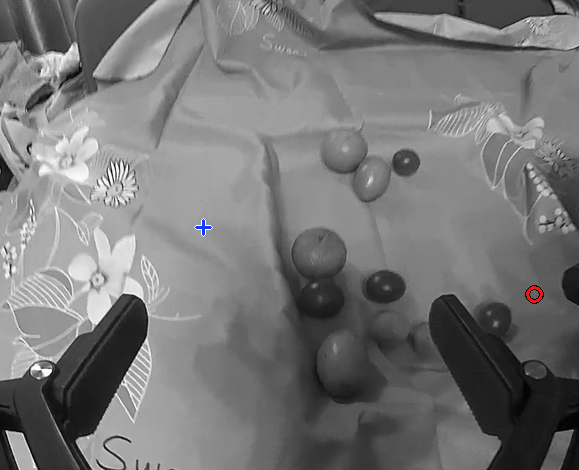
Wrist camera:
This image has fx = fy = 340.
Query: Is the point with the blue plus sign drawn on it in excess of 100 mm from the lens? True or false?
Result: true
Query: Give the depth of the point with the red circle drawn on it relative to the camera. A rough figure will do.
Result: 234 mm
